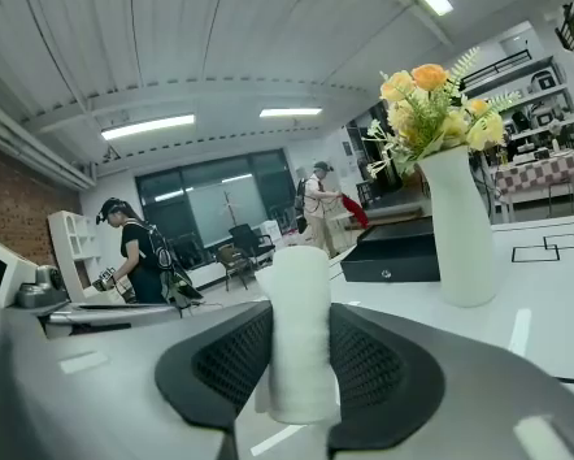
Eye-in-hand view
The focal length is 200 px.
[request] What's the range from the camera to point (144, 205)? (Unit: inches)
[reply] 146.4 inches
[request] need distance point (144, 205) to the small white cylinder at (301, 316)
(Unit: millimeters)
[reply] 4763 millimeters
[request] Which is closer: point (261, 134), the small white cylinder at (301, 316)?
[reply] The small white cylinder at (301, 316)
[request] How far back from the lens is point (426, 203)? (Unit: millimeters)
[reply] 3868 millimeters
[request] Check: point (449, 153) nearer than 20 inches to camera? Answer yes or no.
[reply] Yes
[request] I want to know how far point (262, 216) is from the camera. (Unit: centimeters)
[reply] 466.6 centimeters
